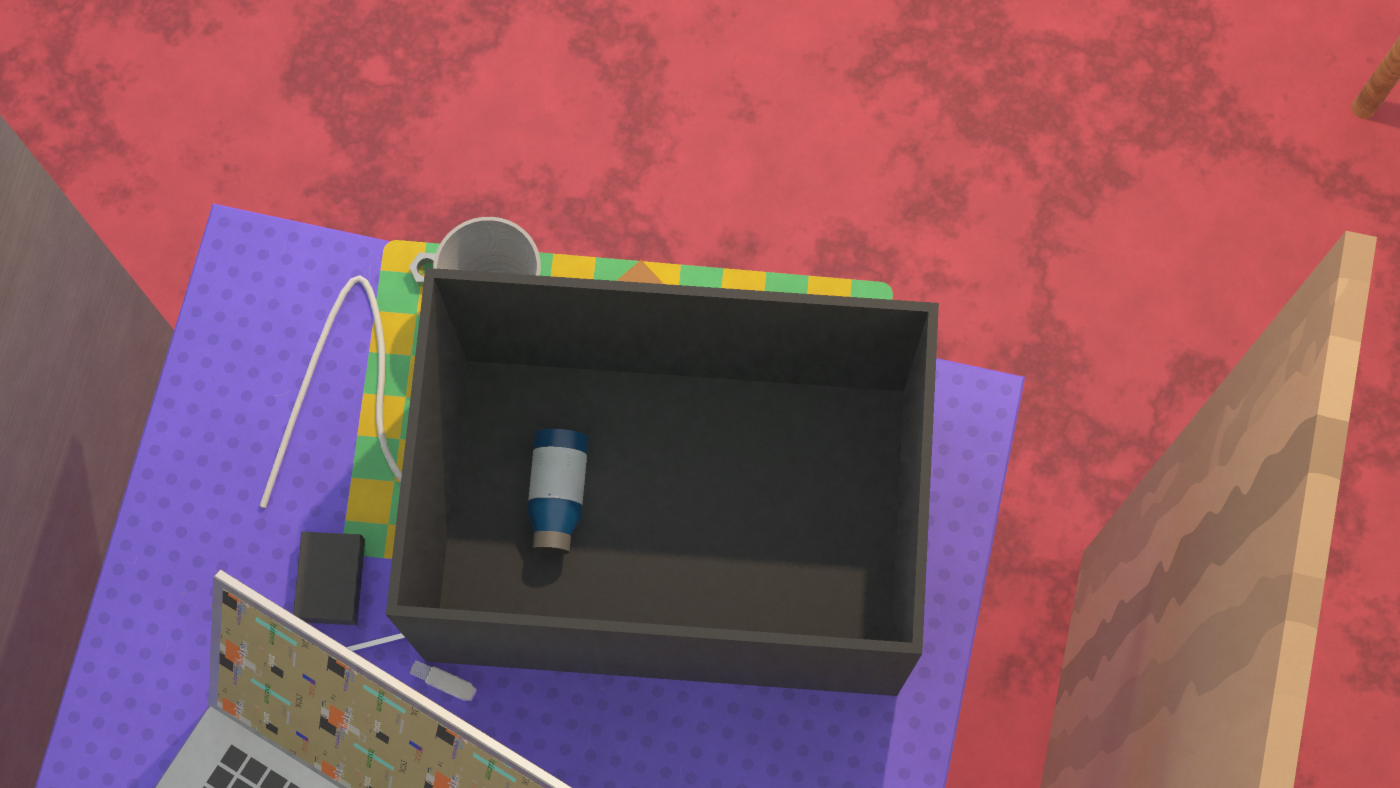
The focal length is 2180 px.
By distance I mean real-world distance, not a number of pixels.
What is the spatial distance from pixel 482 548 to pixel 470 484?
0.06 metres

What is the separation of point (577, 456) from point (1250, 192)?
1.09 metres

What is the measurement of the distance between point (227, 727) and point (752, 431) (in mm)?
485

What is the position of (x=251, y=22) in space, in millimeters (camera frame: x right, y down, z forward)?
(-532, -441, 2582)

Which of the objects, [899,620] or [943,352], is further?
[943,352]

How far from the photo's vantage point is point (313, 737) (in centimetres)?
167.2

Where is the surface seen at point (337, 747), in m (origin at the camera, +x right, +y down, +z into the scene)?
(-0.277, 0.270, 1.663)

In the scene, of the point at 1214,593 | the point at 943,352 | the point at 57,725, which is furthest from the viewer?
the point at 943,352

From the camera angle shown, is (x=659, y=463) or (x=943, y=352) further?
(x=943, y=352)

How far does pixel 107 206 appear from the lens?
2.52m

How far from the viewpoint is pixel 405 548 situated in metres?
1.56

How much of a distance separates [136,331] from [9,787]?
47.5 centimetres

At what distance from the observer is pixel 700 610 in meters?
1.76

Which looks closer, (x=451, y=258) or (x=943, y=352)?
(x=451, y=258)

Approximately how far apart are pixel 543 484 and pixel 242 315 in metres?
0.31

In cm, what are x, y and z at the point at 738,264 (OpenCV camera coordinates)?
(4.4, -14.9, 249.6)

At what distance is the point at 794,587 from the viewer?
5.784ft

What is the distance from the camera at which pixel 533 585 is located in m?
1.76

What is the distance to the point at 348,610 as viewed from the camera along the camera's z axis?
5.709 feet

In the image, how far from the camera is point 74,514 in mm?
2178

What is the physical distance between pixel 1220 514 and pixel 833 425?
334 mm

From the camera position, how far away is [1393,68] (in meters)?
2.41

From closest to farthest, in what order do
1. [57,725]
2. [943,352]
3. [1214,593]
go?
[1214,593]
[57,725]
[943,352]
